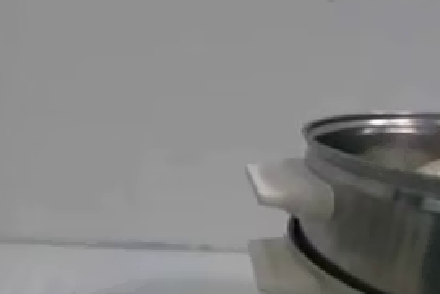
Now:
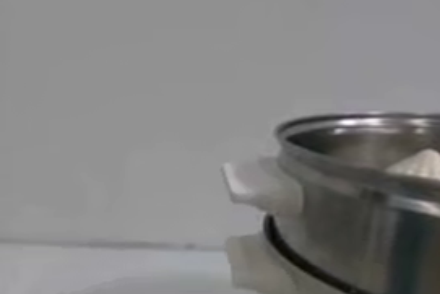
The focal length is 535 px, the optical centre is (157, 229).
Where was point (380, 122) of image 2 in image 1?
[410, 122]
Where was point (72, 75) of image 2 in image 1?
[87, 73]
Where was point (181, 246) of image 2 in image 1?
[195, 247]
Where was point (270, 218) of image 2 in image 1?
[295, 221]
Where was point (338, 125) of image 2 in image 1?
[367, 125]
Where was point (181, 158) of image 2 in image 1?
[197, 157]
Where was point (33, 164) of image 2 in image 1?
[47, 163]
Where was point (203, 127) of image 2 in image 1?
[220, 126]
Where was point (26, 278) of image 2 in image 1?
[40, 278]
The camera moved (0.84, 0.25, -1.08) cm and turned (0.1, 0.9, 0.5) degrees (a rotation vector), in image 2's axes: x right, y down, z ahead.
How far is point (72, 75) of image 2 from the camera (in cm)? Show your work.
In image 1: (87, 73)
Lens distortion: small
Corrected for the turn = (87, 73) rotated by (-0.1, -0.9, -0.5) degrees = (77, 74)
Disparity in x = 77 − 72 = 5 px, too small to triangulate
Depth by eye ≈ 67.6 cm
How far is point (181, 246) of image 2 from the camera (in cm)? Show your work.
In image 1: (195, 247)
Lens distortion: small
Corrected for the turn = (195, 247) rotated by (-0.1, -0.9, -0.5) degrees = (187, 248)
Disparity in x = 187 − 181 = 6 px, too small to triangulate
Depth by eye ≈ 75.0 cm
